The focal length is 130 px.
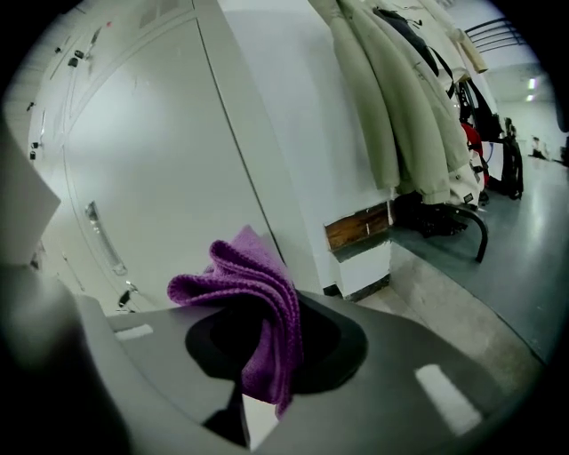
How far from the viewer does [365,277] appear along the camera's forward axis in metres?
0.573

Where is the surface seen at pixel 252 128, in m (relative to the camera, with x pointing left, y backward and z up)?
(0.024, -0.091, 0.076)

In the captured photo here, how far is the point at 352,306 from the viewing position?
0.071 meters

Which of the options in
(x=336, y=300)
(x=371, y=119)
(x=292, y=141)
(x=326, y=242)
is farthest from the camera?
(x=326, y=242)

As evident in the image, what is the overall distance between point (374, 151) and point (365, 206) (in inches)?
11.83

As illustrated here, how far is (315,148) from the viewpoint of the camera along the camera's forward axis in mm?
495

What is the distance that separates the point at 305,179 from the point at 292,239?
0.455m

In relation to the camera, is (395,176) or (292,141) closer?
(395,176)

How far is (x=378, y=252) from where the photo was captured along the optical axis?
0.543m

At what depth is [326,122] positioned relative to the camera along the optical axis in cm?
46.4

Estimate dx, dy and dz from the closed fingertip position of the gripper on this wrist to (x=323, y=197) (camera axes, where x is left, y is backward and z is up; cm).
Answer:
(-17.8, -44.3, 17.0)

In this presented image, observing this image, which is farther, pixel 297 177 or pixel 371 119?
pixel 297 177

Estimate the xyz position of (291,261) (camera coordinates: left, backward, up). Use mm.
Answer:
(-9, -136, -38)

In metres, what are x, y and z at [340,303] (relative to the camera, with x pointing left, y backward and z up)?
(-0.038, -0.077, -0.051)

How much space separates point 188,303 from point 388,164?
49.1 centimetres

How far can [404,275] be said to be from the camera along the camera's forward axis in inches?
18.93

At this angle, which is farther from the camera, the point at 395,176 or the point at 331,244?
the point at 331,244

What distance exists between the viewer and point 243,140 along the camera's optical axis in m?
0.093

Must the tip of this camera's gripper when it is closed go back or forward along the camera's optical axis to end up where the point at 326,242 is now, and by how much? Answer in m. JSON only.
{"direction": "forward", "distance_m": 0.489}

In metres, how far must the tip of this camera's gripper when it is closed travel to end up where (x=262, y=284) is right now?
0.030

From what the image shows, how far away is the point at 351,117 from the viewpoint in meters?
0.458

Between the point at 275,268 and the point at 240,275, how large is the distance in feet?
0.080

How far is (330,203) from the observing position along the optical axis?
557 millimetres

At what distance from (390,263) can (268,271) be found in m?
0.742

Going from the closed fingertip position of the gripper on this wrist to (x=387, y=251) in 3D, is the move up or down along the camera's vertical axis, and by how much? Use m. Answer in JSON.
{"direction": "down", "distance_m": 0.070}

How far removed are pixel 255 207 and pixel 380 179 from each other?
40.3 centimetres

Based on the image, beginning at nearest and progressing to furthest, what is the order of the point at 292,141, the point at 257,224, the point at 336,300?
the point at 336,300, the point at 257,224, the point at 292,141
